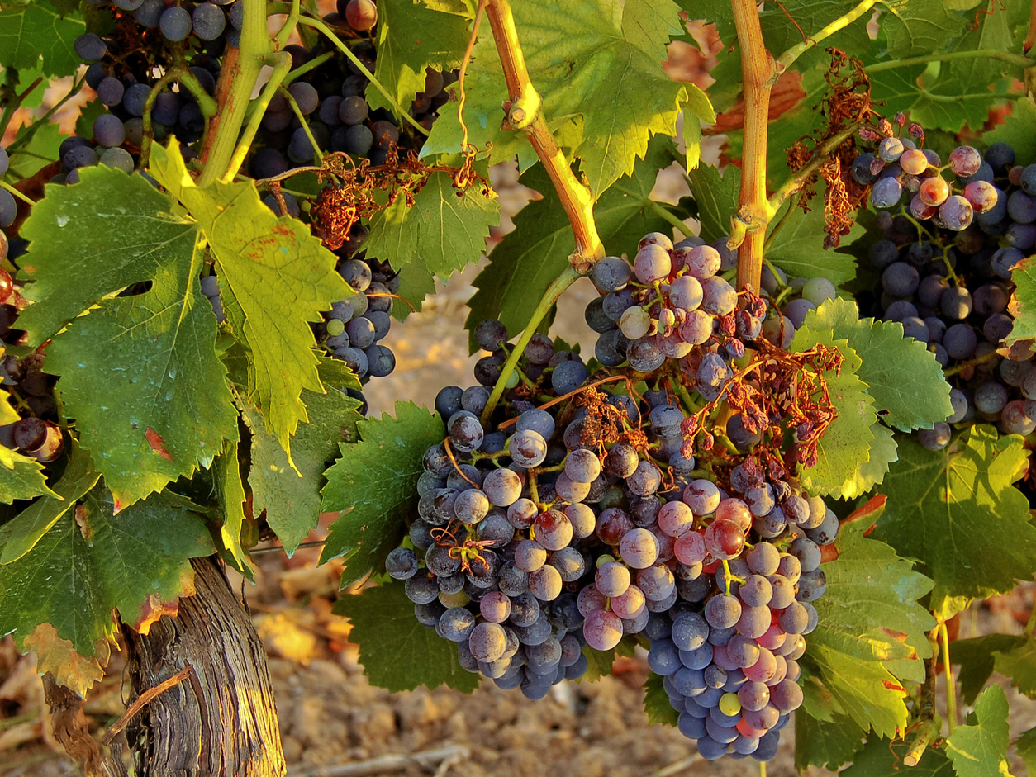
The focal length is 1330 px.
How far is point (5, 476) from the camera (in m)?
0.458
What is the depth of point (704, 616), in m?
0.526
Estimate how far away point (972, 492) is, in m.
0.617
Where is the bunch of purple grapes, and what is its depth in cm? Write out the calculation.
Pixel: (621, 521)
Edge pixels: (500, 323), (756, 755)
Apparent span = √((756 - 500)² + (755 - 323)²) = 502 px
Actual span ≈ 19.5 cm
Depth = focal length · actual span / apparent span = 1330 · 19.5 / 502 = 51.7 cm
